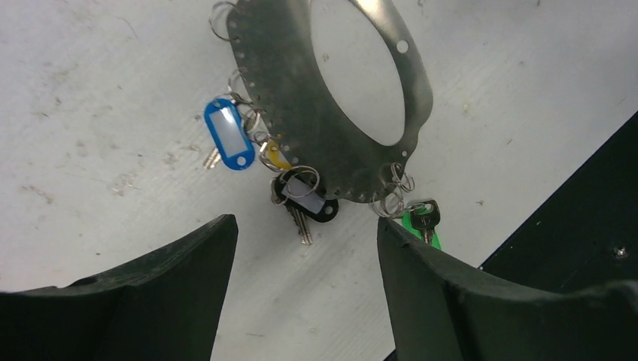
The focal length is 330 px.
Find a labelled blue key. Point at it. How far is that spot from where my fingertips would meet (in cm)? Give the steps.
Where the fingertips would meet: pixel (305, 221), depth: about 14.9 cm
Labelled blue key: pixel (222, 116), depth: about 21.4 cm
Forward = object depth - fingertip depth = 21.4 - 14.9 = 6.5 cm
Right of the fingertips: about -5.7 cm
Down from the fingertips: about -6.1 cm
Distance = sqrt(forward^2 + right^2 + down^2) = sqrt(6.5^2 + (-5.7)^2 + (-6.1)^2) = 10.6 cm
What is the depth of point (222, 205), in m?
0.222
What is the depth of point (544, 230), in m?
0.253
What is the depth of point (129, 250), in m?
0.218
